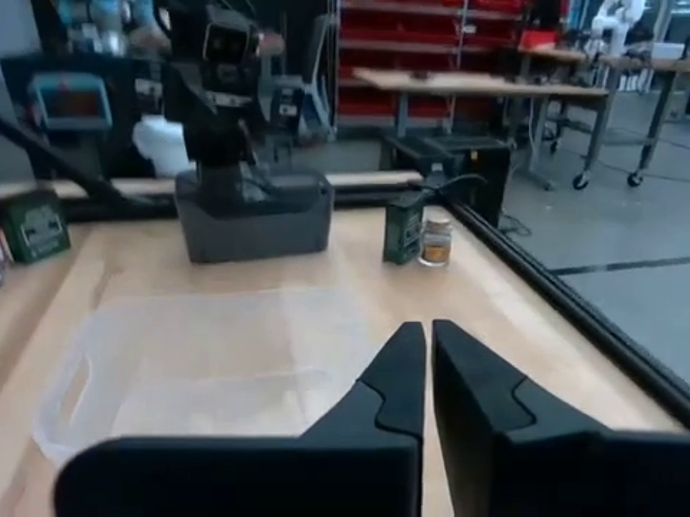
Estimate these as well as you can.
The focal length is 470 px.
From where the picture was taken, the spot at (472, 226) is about 708 millimetres away.
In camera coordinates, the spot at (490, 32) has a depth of 4039 millimetres.
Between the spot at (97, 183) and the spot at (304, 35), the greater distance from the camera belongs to the spot at (304, 35).
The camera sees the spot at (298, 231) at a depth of 575 millimetres.
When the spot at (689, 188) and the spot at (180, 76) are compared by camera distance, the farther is the spot at (689, 188).
